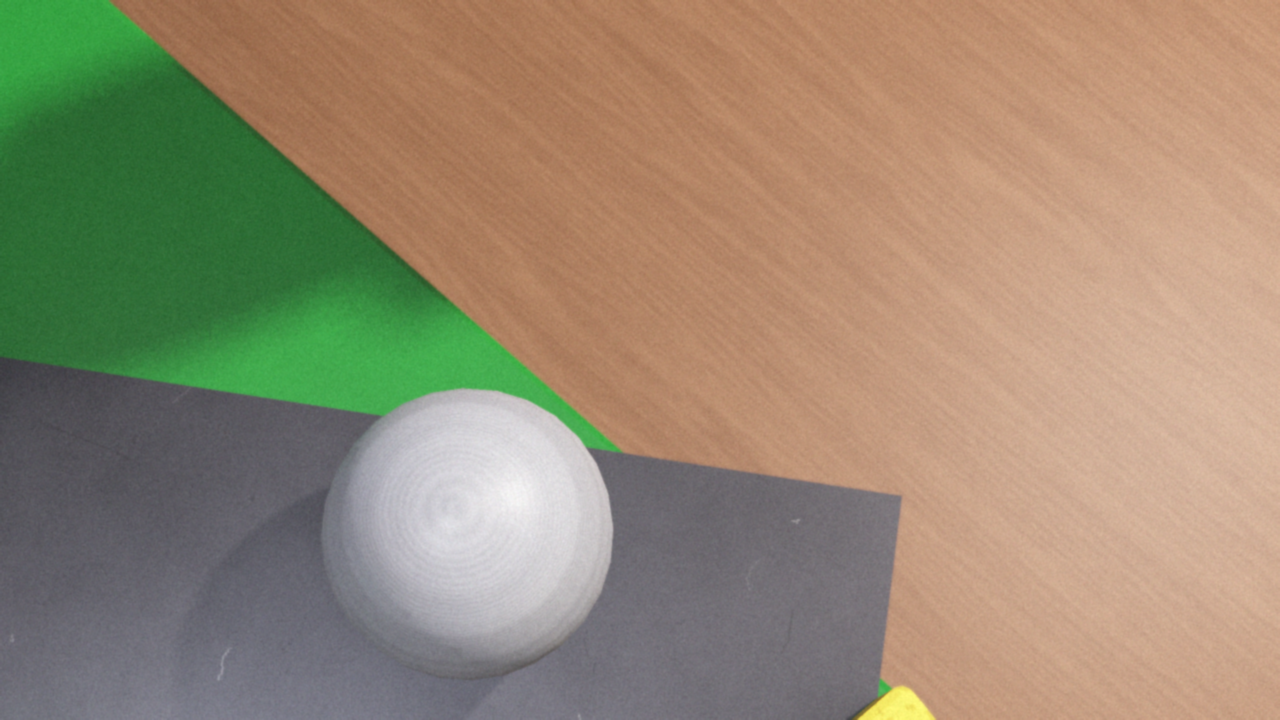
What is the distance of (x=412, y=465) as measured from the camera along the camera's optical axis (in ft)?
1.288

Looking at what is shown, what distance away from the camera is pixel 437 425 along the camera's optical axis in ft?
1.308

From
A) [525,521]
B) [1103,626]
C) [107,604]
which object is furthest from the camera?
[1103,626]

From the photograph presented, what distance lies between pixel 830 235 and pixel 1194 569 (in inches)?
11.95

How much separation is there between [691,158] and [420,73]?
0.186 m

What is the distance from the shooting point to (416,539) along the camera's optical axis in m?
0.387

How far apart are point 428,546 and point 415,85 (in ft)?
2.733

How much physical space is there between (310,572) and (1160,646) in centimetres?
76.5

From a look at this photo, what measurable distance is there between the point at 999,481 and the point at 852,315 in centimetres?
13.7

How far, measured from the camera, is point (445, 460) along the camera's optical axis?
1.285 ft

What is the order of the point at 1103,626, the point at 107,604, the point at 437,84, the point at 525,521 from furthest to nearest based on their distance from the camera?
the point at 437,84
the point at 1103,626
the point at 107,604
the point at 525,521

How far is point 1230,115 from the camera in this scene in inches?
46.52

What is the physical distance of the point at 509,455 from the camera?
394 millimetres

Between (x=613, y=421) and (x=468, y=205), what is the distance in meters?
0.169

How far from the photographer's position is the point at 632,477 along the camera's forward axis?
0.457m

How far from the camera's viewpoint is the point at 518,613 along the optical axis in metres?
0.393

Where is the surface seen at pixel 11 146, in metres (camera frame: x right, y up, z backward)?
(-0.165, 0.056, -0.479)

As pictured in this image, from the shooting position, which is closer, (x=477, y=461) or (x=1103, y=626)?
(x=477, y=461)

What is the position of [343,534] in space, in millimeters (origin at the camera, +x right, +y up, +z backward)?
(-65, -38, -398)

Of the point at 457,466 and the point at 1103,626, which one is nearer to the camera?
the point at 457,466

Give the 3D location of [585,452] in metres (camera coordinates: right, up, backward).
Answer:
(-0.012, -0.021, -0.416)

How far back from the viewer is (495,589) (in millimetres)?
389
